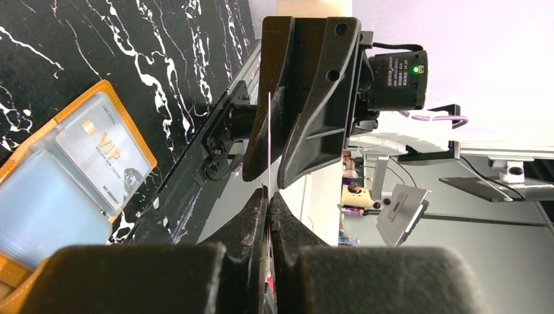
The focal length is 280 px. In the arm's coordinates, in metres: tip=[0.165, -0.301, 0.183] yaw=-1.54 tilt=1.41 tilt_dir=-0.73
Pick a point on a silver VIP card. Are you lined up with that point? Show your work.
Silver VIP card: at (95, 140)
Going straight down, the gripper lands at: (38, 181)
Error right in the image ≈ 0.045 m
Error up in the image ≈ 0.027 m
Image right, in the arm's axes = (cos(yaw), sin(yaw)) = (cos(-1.54), sin(-1.54)) = (0.031, -1.000)
Image up, in the arm's axes = (-sin(yaw), cos(yaw)) = (1.000, 0.031)
Move = error right × image right + error up × image up = 0.045 × (0.031, -1.000) + 0.027 × (1.000, 0.031) = (0.028, -0.044) m
New position = tip + move = (0.165, -0.301) + (0.028, -0.044) = (0.193, -0.345) m
Distance to move = √(0.028² + (-0.044)²) = 0.052 m
Lined up (within 0.02 m)? 0.052 ≥ 0.02, so no
